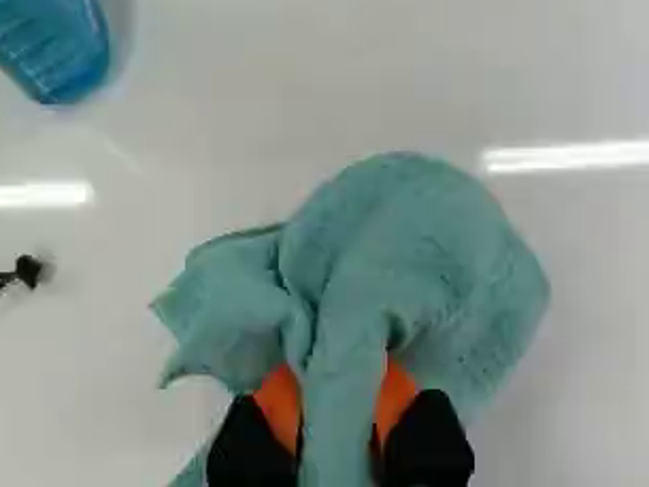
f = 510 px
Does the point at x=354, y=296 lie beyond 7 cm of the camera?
Yes.
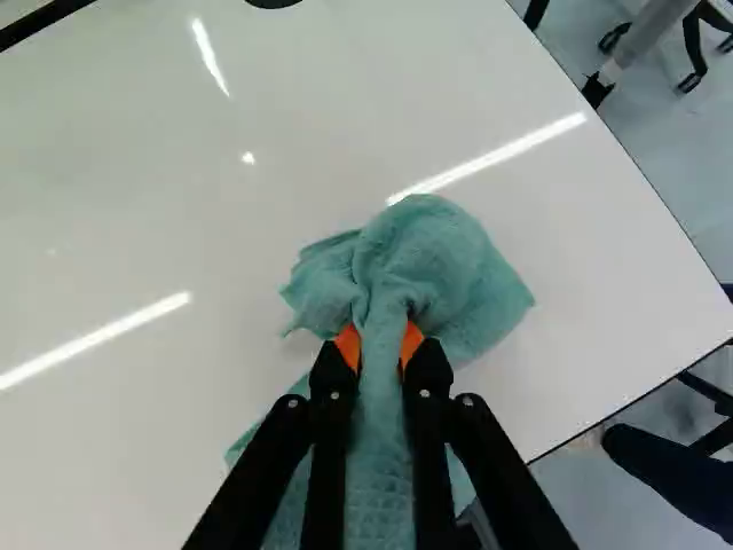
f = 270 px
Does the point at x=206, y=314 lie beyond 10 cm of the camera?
Yes.
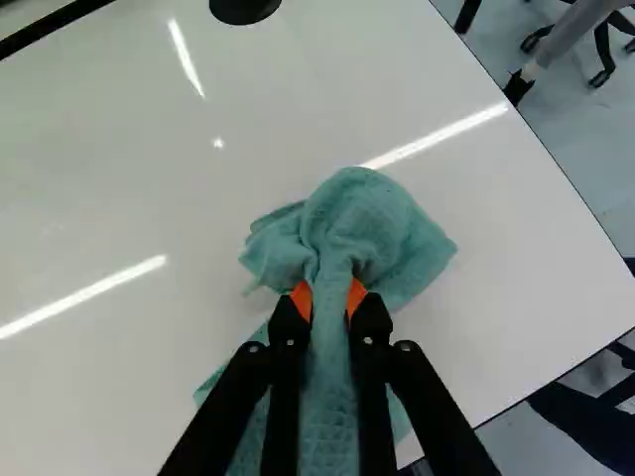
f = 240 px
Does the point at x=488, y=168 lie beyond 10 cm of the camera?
Yes.
